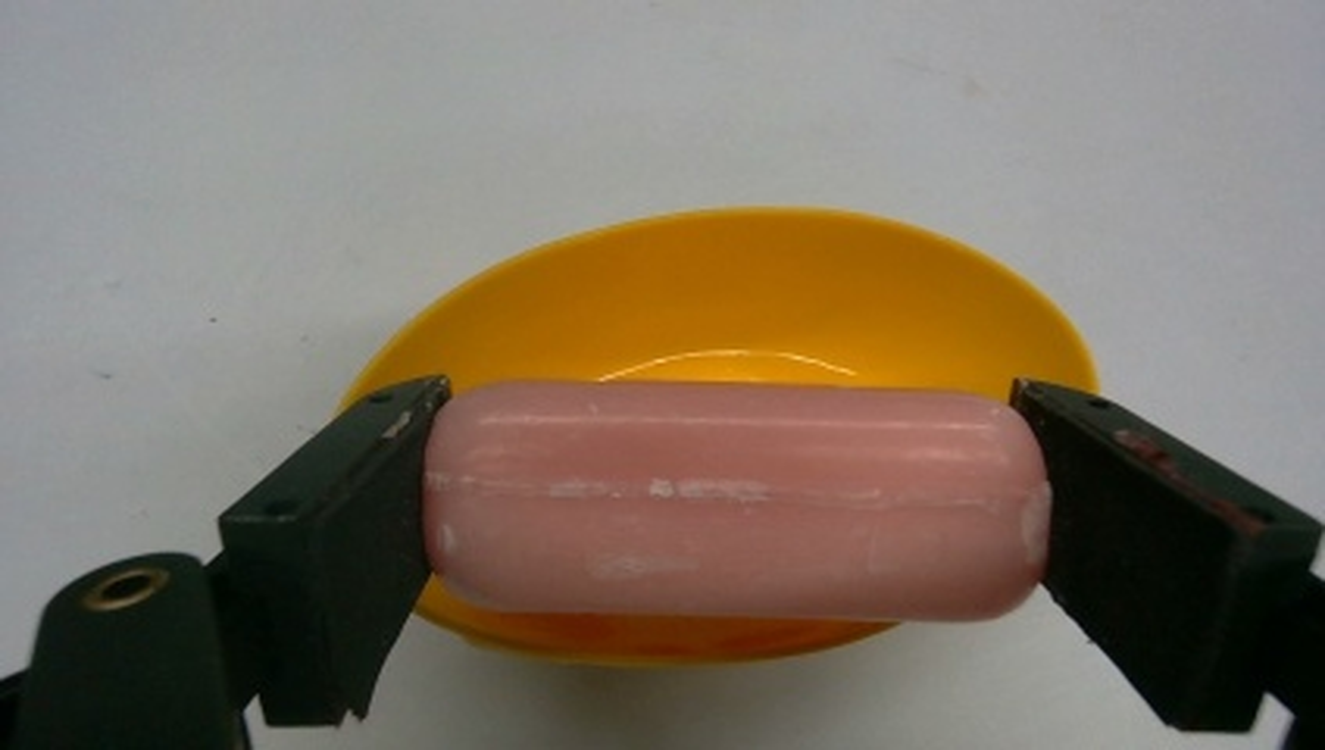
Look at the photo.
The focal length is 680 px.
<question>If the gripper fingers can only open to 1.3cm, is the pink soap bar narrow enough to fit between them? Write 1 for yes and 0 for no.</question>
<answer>0</answer>
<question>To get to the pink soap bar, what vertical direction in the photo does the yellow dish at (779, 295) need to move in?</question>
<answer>Down</answer>
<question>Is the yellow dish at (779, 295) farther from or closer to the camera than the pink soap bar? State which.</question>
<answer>Farther</answer>
